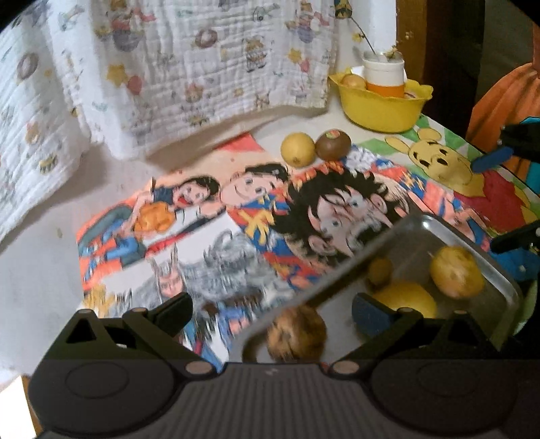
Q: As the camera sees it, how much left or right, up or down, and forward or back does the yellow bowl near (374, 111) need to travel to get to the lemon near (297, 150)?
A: left by 155mm, down by 103mm, back by 37mm
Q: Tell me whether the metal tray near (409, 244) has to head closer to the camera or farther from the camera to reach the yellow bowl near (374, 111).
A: farther
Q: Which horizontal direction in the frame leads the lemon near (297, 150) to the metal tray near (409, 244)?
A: right
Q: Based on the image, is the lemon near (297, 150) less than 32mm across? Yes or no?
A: no
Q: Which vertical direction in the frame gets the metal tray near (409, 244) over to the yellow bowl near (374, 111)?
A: up
